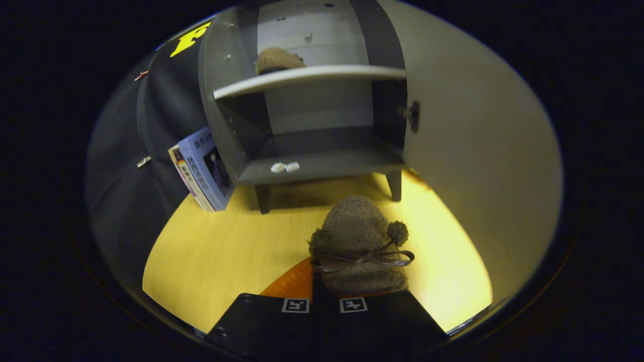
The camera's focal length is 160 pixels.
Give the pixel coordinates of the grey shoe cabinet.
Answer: (x=301, y=125)
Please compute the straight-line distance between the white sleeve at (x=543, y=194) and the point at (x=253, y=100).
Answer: There isn't a white sleeve in this view.
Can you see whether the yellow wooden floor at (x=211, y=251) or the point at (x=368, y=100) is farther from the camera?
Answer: Farther: the point at (x=368, y=100)
